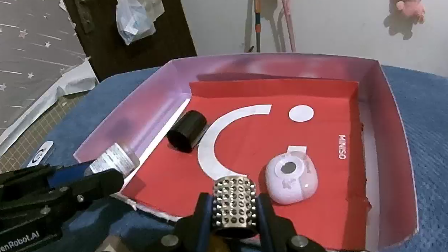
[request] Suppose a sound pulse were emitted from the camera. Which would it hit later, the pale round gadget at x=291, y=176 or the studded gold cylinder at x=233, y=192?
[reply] the pale round gadget
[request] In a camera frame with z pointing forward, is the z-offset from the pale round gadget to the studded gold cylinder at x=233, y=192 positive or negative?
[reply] negative
